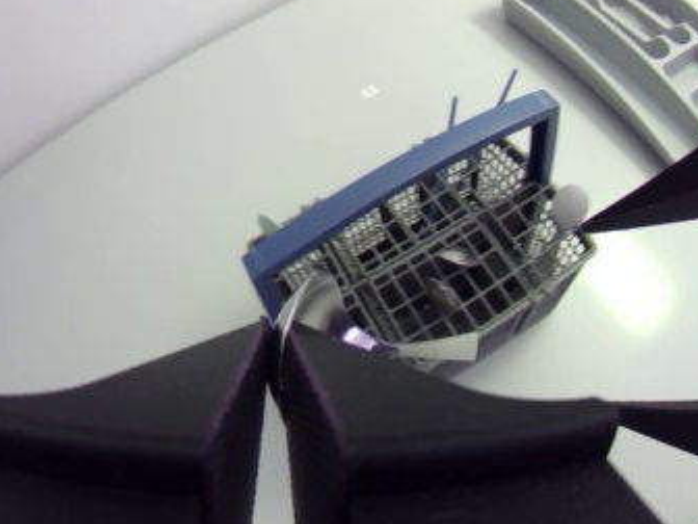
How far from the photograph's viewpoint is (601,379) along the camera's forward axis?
1.221 feet

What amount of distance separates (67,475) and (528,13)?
2.074 feet

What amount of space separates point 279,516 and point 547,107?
37.3 centimetres

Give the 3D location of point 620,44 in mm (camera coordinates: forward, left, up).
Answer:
(483, -359, 257)

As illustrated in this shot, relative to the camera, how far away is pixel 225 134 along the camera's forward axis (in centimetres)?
56.7

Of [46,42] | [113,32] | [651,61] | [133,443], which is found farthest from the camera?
[113,32]

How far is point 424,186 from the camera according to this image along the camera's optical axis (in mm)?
349

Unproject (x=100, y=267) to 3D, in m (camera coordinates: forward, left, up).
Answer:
(0.508, 0.294, -0.012)

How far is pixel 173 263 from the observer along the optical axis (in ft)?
1.626

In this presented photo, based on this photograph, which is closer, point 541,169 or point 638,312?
point 541,169

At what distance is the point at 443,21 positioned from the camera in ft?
1.956

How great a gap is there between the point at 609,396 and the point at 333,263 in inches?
10.91

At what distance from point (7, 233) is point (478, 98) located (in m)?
0.681

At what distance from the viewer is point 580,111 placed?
496 mm

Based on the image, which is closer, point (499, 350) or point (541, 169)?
point (541, 169)

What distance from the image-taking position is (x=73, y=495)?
0.119 feet

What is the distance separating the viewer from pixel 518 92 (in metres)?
0.521

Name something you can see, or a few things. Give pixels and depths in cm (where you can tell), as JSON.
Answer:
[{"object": "grey drawer organizer", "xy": [622, 19], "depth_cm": 52.3}, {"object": "basket", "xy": [445, 252]}, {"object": "spoon", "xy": [293, 308]}]
